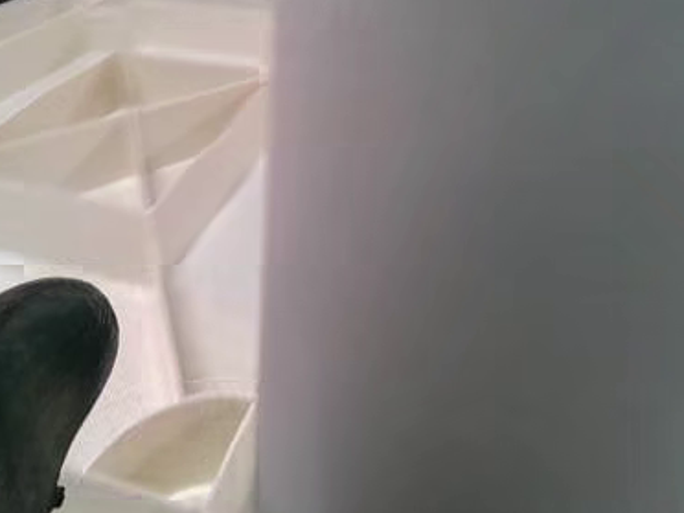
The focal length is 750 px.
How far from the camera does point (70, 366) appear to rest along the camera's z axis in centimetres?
8.4

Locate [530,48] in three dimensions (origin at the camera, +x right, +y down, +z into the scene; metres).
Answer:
(0.011, -0.012, 0.045)

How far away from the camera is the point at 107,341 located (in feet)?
0.31

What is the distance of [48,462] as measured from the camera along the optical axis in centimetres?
7.9

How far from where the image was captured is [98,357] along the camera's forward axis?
92 mm

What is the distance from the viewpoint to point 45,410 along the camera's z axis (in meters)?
0.08

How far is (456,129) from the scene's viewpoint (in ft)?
0.15

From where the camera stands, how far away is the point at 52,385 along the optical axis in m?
0.08

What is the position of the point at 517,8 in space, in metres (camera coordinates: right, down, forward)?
(0.010, -0.014, 0.044)

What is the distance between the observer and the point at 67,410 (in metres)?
0.08

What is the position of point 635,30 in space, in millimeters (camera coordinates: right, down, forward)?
(17, -13, 44)

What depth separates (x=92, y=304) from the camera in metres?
0.09
